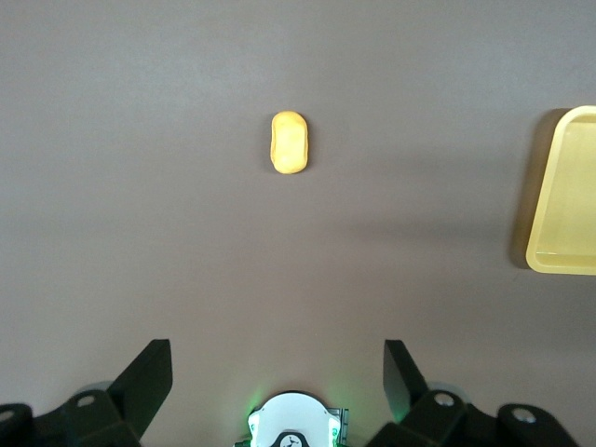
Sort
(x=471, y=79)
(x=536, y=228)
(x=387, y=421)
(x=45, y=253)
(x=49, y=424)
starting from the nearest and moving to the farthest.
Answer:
(x=49, y=424) < (x=471, y=79) < (x=536, y=228) < (x=45, y=253) < (x=387, y=421)

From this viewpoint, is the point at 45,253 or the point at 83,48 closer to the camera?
the point at 83,48

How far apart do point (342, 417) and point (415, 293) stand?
1.010 feet

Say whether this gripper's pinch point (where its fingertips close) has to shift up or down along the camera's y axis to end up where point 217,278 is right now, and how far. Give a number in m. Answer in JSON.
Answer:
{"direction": "down", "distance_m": 0.030}

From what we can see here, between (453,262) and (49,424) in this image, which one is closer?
(49,424)

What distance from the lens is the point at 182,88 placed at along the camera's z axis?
55.1cm

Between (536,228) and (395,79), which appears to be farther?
(536,228)

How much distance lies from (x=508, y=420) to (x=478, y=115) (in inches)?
21.27

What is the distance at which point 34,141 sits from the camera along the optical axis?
23.24 inches

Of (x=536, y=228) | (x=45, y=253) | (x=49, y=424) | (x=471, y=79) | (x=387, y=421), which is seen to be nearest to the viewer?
(x=49, y=424)

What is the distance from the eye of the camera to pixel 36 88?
0.56 metres

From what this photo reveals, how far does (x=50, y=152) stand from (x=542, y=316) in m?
0.89

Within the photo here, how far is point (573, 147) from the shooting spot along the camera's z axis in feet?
1.80

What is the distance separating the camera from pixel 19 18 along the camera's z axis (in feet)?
1.75

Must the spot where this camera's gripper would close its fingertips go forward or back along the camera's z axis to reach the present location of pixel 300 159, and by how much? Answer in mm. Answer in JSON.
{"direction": "forward", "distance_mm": 367}

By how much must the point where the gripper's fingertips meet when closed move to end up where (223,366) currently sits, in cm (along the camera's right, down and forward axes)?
(-14.0, 21.0, 54.1)

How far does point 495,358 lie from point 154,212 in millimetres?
671

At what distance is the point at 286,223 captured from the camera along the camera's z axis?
0.61 meters

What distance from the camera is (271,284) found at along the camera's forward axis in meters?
0.65

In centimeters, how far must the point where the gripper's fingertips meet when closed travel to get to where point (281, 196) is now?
44.6

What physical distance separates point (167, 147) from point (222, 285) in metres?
0.26

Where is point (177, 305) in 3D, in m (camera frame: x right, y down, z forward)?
(-0.230, 0.146, 0.670)

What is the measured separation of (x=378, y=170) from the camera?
1.879ft

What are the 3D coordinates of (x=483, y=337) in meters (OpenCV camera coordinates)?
(0.333, 0.200, 0.652)

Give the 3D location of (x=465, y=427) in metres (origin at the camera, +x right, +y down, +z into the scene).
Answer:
(0.045, 0.054, 0.097)

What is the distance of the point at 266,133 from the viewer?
56.6 centimetres

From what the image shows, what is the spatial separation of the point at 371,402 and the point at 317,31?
0.67 meters
